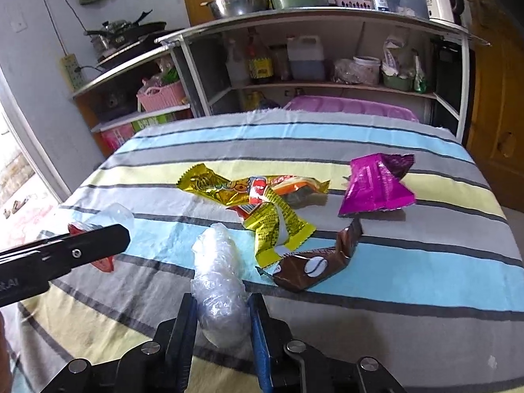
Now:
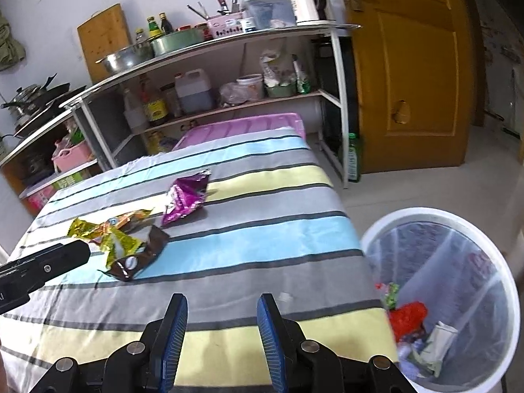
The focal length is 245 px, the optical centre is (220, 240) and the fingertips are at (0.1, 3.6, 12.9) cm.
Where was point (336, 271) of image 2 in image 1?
[523, 337]
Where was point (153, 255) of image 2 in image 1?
[345, 258]
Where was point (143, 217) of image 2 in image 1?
[315, 190]
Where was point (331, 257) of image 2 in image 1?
[521, 318]
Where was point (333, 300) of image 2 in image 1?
[517, 371]
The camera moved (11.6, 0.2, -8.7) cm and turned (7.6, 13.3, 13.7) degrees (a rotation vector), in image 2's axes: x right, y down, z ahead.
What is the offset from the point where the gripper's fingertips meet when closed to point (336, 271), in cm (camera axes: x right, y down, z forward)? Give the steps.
In image 1: (523, 337)
Lens distortion: too large to triangulate
Depth by eye ~ 17.7 cm
Right of the camera ~ 9.3 cm
Down from the camera ~ 2.5 cm
From the fingertips = (right, down, depth) - fingertips = (9.3, 2.5, 17.7) - (0.1, 3.6, 12.9) = (9.2, -1.1, 4.8) cm
Between the fingers? no
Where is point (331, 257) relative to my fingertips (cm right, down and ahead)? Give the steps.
In image 1: (521, 318)
Lens distortion: too large to triangulate
Depth by eye ~ 18.7 cm
Right of the camera ~ 9.2 cm
Down from the camera ~ 1.4 cm
From the fingertips = (right, down, depth) - fingertips = (9.2, 1.4, 18.7) - (0.1, 3.6, 12.9) = (9.1, -2.2, 5.8) cm
Between the fingers? no
